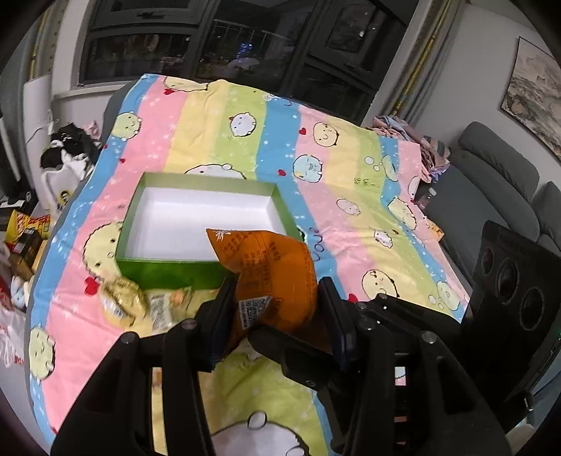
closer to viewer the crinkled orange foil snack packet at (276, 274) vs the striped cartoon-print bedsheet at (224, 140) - the crinkled orange foil snack packet
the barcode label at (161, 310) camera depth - 22 cm
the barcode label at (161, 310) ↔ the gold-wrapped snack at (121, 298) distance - 6 cm
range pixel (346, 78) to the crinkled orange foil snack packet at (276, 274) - 154 cm
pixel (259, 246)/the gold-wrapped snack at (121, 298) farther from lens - the gold-wrapped snack at (121, 298)
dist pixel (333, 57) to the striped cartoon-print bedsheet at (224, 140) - 107 cm
